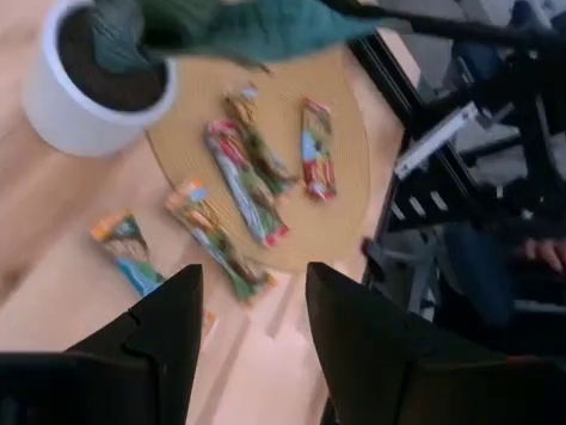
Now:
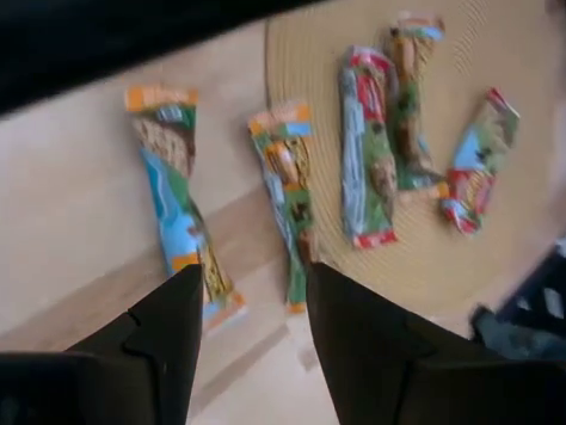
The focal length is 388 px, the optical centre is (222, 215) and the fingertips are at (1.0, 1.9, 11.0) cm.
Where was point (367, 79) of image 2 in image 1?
[224, 139]
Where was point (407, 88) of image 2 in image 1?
[252, 133]
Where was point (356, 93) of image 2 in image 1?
[222, 151]
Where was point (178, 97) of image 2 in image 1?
[120, 215]
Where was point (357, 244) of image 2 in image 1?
[266, 244]
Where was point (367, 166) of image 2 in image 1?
[249, 192]
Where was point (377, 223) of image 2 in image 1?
[272, 225]
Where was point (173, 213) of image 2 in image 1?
[150, 286]
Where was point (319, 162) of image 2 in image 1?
[220, 207]
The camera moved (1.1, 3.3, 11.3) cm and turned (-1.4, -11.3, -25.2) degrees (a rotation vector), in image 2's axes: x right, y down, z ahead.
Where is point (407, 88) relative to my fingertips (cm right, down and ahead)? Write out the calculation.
Match in image 1: (252, 133)
Lens distortion: small
With the camera's turn undone = (252, 133) rotated by (1.4, 11.3, 25.2) degrees = (366, 158)
Shift in y = 158 - 88 = 70 px
Pixels from centre = 158 - 215 = -57 px
Depth = (focal length * move down - pixels from centre * move ahead) / shift = (388 * 3.3 - (-57) * 11.3) / 70 = (1280.4 - (-644.1)) / 70 = 1924.5 / 70 = 27.5 cm
Right of the camera = (x - centre x) * depth / focal length = (407 - 222) * 27.5 / 388 = 13.1 cm
Down from the camera = (y - centre y) * depth / focal length = (88 - 215) * 27.5 / 388 = -9.0 cm
Offset = (right, down, depth) - fingertips = (13.1, -9.0, 27.5) - (1.0, 1.9, 11.0) = (12.1, -10.9, 16.5) cm
Between the fingers? no
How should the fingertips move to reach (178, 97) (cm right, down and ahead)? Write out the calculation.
Match in image 1: (120, 215)
Lens distortion: small
With the camera's turn undone = (120, 215) rotated by (1.4, 11.3, 25.2) degrees = (208, 180)
Shift in y = 180 - 97 = 83 px
Pixels from centre = 180 - 215 = -35 px
Depth = (focal length * move down - pixels from centre * move ahead) / shift = (388 * 3.3 - (-35) * 11.3) / 83 = (1280.4 - (-395.5)) / 83 = 1675.9 / 83 = 20.2 cm
Right of the camera = (x - centre x) * depth / focal length = (178 - 222) * 20.2 / 388 = -2.3 cm
Down from the camera = (y - centre y) * depth / focal length = (97 - 215) * 20.2 / 388 = -6.1 cm
Offset = (right, down, depth) - fingertips = (-2.3, -6.1, 20.2) - (1.0, 1.9, 11.0) = (-3.3, -8.0, 9.2) cm
Between the fingers? no
